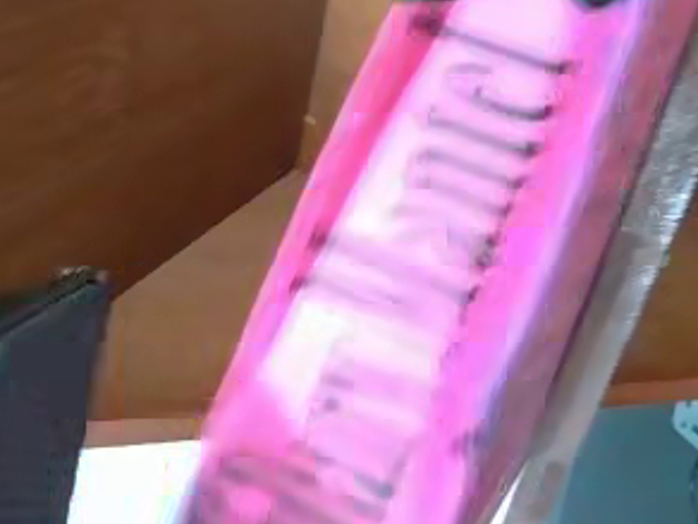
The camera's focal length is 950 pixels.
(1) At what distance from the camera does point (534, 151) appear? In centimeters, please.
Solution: 10 centimeters
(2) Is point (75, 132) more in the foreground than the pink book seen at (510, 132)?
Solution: nope
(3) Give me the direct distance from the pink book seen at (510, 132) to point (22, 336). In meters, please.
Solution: 0.05 meters
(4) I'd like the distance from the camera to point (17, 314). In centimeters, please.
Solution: 8 centimeters
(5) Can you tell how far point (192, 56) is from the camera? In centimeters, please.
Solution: 29 centimeters
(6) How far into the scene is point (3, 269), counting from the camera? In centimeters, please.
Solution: 23 centimeters
